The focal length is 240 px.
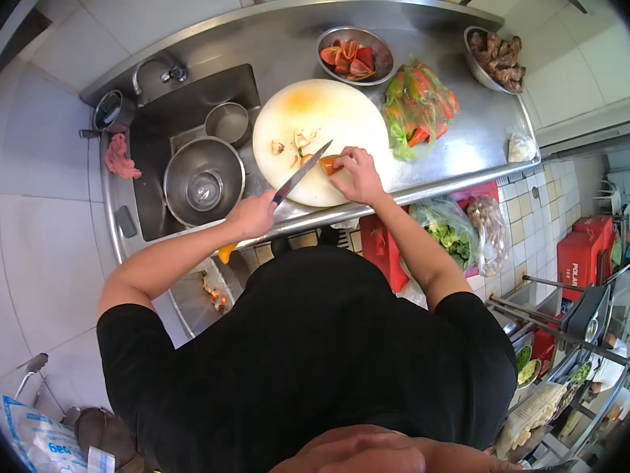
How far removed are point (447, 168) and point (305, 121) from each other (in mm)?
500

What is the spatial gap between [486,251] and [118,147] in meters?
1.38

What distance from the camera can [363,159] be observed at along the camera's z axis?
53.2 cm

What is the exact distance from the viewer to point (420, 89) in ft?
1.86

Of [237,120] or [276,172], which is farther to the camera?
[237,120]

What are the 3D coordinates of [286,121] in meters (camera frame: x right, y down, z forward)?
(-0.076, -0.304, 0.591)

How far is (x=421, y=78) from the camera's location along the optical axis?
562 millimetres

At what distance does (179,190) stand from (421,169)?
950mm

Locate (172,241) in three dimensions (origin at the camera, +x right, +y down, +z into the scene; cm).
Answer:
(-23.5, 1.1, 35.2)

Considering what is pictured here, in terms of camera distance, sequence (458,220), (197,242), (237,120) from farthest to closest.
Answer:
1. (237,120)
2. (458,220)
3. (197,242)

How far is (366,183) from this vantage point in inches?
20.91

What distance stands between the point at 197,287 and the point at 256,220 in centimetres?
91.9

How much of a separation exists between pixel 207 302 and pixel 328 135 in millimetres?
1073

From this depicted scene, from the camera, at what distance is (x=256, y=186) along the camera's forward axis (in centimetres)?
101.0

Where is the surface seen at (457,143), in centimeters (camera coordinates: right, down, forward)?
(51.6, -32.7, 71.8)

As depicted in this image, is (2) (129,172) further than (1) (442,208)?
No

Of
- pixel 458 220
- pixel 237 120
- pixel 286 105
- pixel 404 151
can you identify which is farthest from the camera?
pixel 237 120

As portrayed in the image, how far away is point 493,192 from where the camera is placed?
37.58 inches

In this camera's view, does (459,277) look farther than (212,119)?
No

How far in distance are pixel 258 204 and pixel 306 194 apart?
16.5 cm

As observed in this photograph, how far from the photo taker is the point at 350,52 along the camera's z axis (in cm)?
62.8

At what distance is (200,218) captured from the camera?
0.98 meters

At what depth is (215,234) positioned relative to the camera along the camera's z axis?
16.10 inches
